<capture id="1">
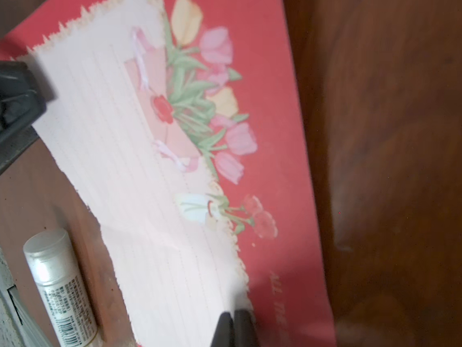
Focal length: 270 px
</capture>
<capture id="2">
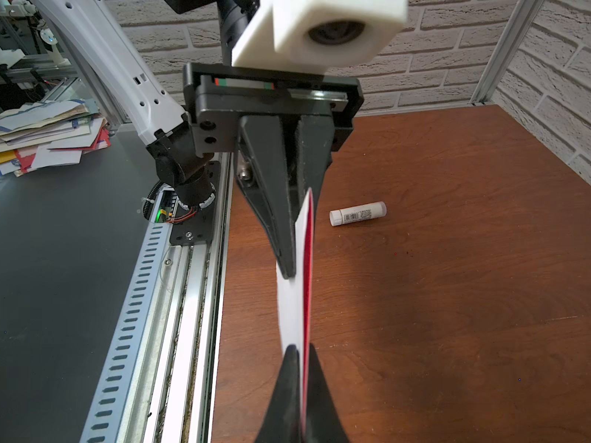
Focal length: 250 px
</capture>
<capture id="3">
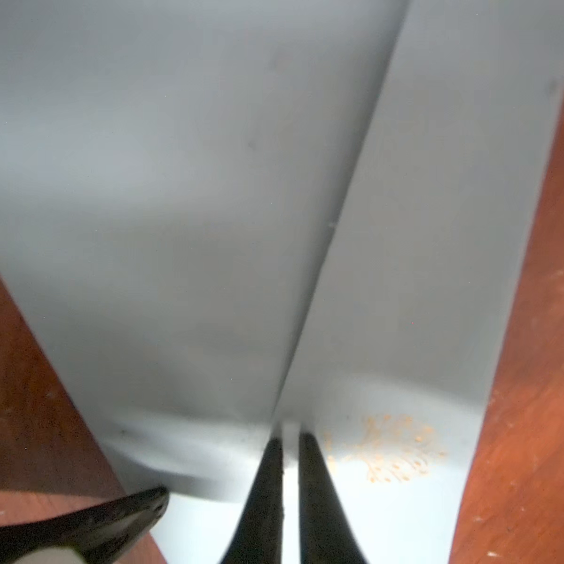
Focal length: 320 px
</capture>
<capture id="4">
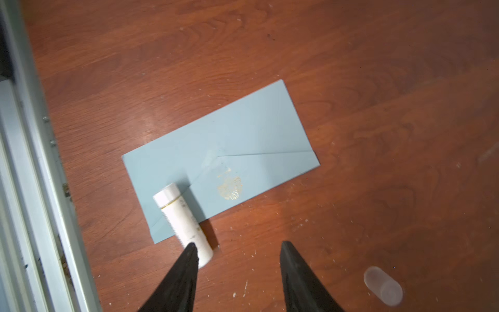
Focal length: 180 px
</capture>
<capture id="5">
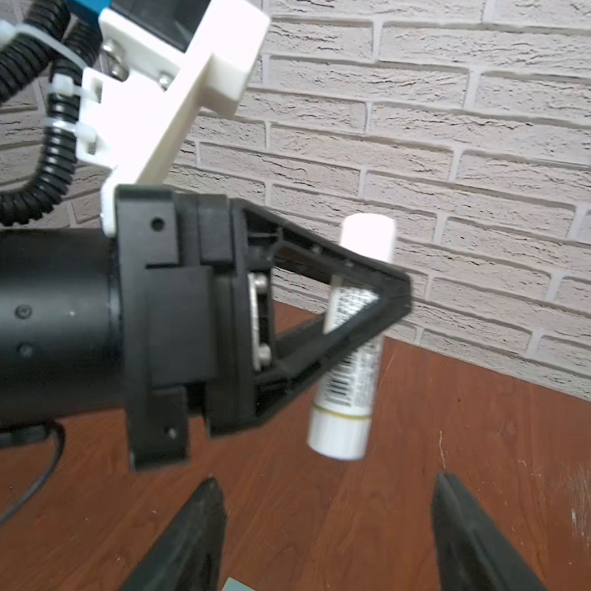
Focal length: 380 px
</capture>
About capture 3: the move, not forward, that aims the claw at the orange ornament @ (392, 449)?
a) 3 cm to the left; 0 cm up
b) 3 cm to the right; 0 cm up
b)
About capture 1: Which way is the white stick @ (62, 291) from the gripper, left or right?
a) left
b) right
a)
